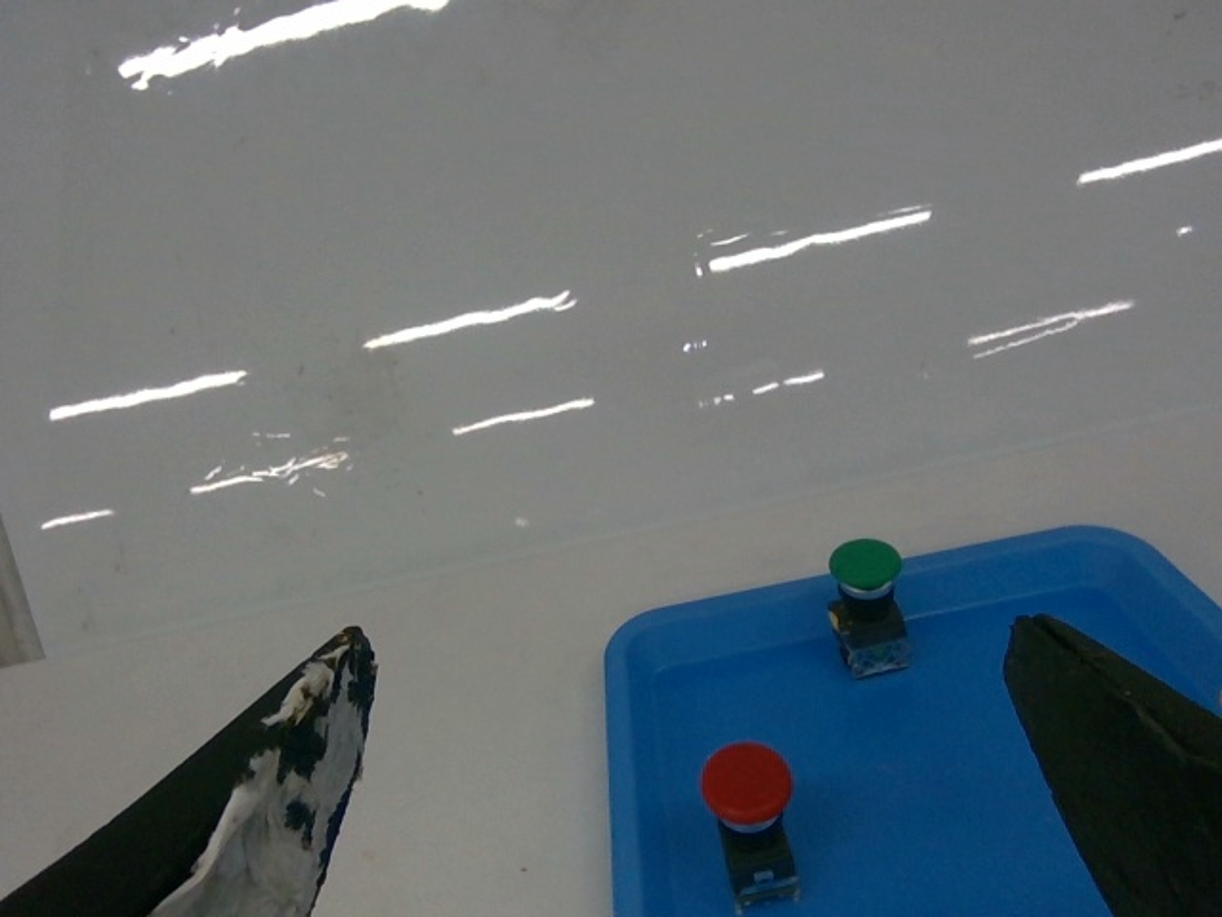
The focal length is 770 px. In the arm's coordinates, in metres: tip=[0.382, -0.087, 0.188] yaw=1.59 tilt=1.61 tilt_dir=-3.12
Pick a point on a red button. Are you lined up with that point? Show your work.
Red button: at (745, 812)
Going straight down, the gripper lands: below the image
Offset right in the image: about -0.002 m
Offset up in the image: about 0.126 m
Image right, in the arm's axes = (cos(yaw), sin(yaw)) = (cos(1.59), sin(1.59)) = (-0.019, 1.000)
Image up, in the arm's axes = (-sin(yaw), cos(yaw)) = (-1.000, -0.019)
Move = offset right * image right + offset up * image up = -0.002 * (-0.019, 1.000) + 0.126 * (-1.000, -0.019) = (-0.126, -0.004) m
New position = tip + move = (0.382, -0.087) + (-0.126, -0.004) = (0.256, -0.091) m
Distance to move = sqrt((-0.126)^2 + (-0.004)^2) = 0.126 m
Lined up (within 0.02 m)? 0.126 >= 0.02, so no
